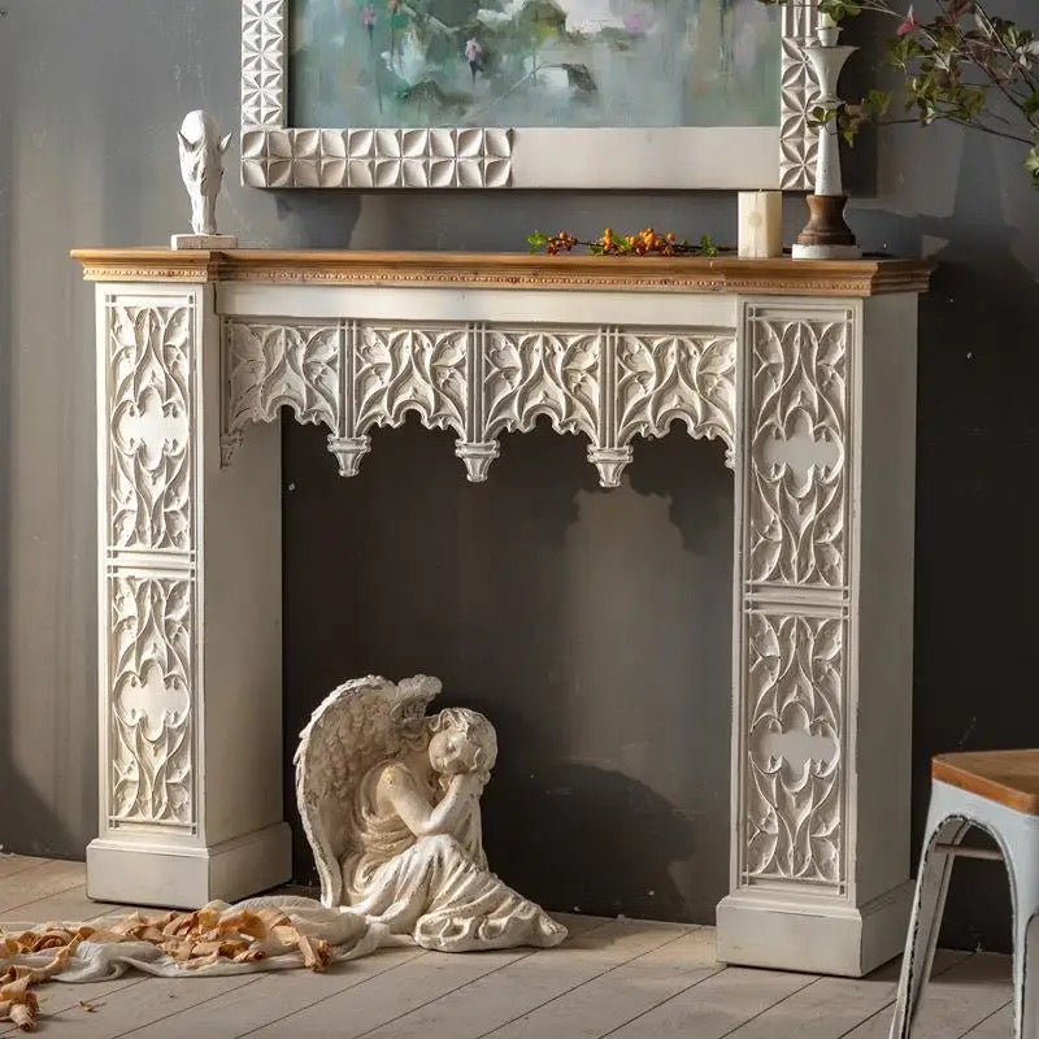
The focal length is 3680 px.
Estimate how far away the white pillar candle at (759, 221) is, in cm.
700.7
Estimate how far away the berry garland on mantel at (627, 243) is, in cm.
716.9
